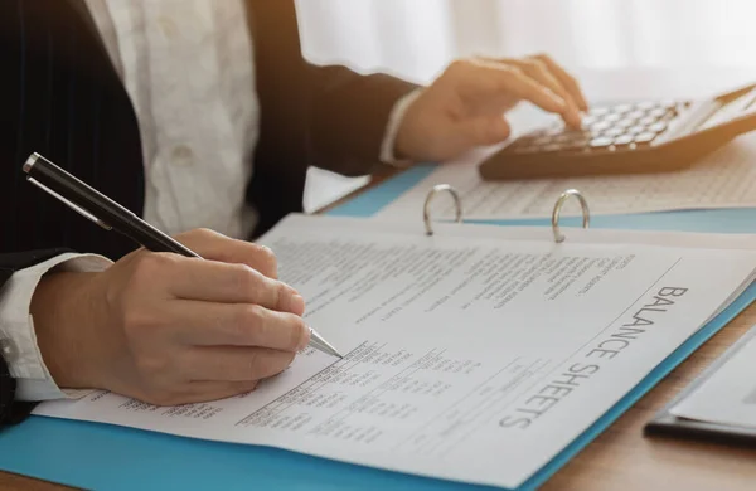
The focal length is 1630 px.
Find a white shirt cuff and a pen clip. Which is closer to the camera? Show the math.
White shirt cuff: pixel (395, 129), depth ≈ 95.6 cm
Pen clip: pixel (71, 204), depth ≈ 62.6 cm
Depths: 62.6 < 95.6
Answer: pen clip
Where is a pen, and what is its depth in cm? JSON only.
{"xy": [115, 218], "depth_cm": 62.4}
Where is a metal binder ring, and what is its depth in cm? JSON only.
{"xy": [560, 210], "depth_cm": 74.6}
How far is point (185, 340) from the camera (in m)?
0.61
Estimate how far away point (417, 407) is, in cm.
57.9
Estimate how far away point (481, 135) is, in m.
0.94
